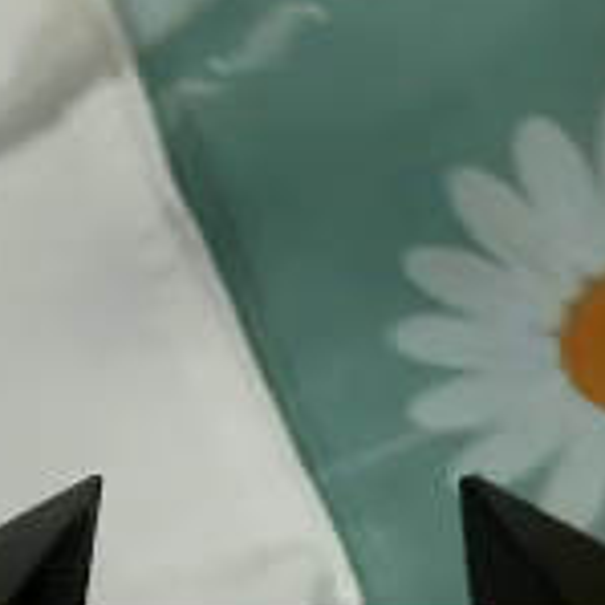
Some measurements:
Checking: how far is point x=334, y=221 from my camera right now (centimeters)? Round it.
Estimated at 25 cm.
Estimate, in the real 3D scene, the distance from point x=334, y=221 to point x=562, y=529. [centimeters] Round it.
I'd say 11 cm.
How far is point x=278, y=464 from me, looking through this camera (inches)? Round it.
It's 11 in away.
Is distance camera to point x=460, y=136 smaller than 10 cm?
no
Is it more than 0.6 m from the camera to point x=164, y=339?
no
